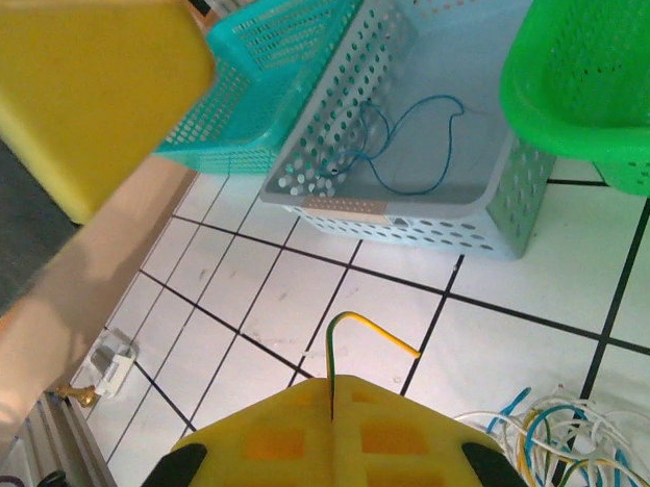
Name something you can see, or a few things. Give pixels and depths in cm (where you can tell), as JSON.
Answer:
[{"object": "yellow-green wire", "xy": [385, 333]}, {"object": "pale blue basket", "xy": [509, 191], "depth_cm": 23.9}, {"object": "blue wire", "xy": [405, 151]}]

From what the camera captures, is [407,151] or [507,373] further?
[407,151]

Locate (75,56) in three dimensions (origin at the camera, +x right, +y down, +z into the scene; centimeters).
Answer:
(-3.9, -2.9, 6.4)

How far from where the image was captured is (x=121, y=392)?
504 millimetres

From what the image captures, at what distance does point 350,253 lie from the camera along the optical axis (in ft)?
1.24

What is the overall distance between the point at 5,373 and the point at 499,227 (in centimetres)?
72.8

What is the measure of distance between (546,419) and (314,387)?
0.19m

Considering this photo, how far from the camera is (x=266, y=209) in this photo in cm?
49.9

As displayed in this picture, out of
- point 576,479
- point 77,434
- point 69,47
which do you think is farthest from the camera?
point 77,434

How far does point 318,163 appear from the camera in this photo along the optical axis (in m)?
0.40

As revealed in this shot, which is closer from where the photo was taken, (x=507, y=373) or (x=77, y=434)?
(x=507, y=373)

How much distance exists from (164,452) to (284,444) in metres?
0.41

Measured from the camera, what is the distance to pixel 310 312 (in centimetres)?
37.2

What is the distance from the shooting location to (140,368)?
503 millimetres

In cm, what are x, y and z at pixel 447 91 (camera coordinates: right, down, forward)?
(11.8, -14.7, 39.7)

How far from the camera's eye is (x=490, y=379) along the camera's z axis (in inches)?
9.90

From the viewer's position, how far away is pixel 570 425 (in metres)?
0.21

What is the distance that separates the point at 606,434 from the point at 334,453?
207mm
